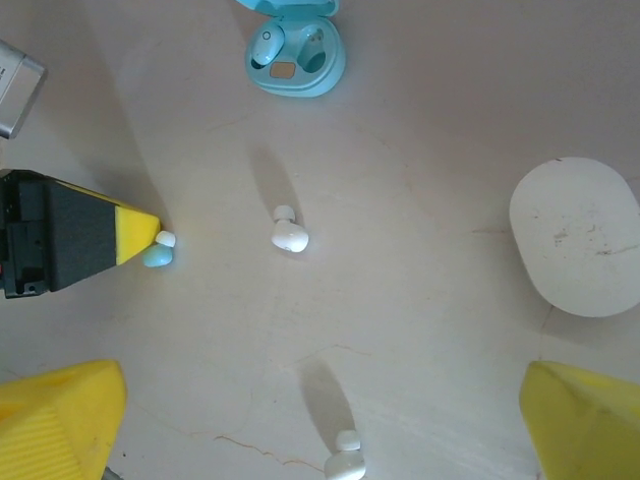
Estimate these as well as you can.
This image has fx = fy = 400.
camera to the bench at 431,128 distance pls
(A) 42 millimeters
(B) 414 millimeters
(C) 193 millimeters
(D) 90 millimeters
C
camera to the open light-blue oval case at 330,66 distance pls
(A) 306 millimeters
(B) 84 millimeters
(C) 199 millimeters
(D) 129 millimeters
C
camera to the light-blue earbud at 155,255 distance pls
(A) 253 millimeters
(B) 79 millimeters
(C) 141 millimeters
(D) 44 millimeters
A
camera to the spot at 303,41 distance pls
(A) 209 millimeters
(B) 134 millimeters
A
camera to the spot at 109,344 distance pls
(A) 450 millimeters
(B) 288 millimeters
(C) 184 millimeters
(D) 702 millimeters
B
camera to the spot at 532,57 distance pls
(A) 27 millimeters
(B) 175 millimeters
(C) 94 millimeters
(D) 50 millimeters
B
